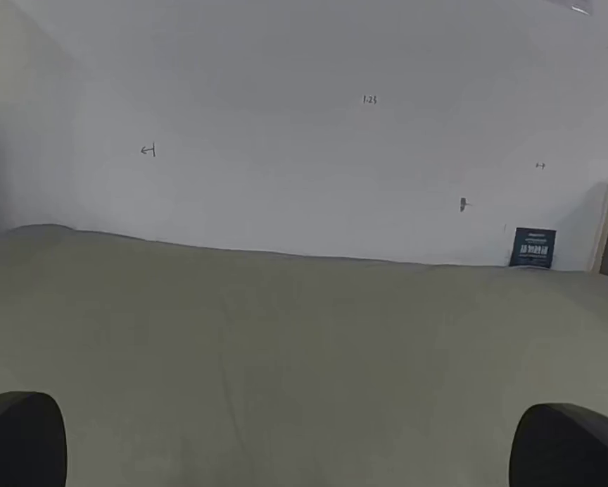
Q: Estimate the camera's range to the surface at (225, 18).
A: In camera coordinates, the surface at (225, 18) has a depth of 1.000 meters.
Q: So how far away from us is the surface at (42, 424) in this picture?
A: Measured from the camera, the surface at (42, 424) is 0.075 meters away.
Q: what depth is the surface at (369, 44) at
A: The distance from the camera to the surface at (369, 44) is 1.038 meters.
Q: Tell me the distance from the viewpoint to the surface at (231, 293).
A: The camera is separated from the surface at (231, 293) by 0.860 meters.
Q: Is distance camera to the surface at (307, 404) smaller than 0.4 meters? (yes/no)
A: No.
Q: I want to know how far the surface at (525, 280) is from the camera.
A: The distance between the camera and the surface at (525, 280) comes out to 1.070 meters.
